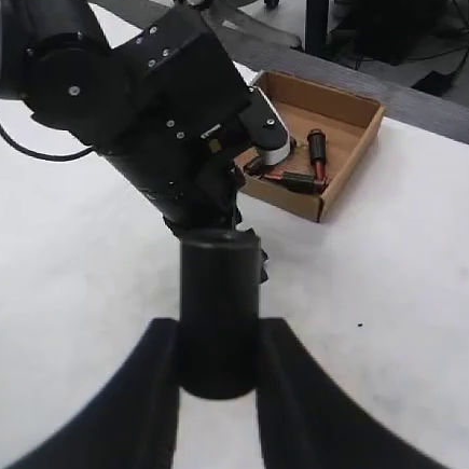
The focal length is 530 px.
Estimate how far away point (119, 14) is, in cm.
82.7
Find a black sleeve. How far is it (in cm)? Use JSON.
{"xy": [218, 308], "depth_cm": 11.2}
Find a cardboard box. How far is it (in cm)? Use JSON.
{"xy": [353, 159], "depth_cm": 54.0}
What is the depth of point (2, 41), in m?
0.294
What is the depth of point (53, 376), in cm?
47.3
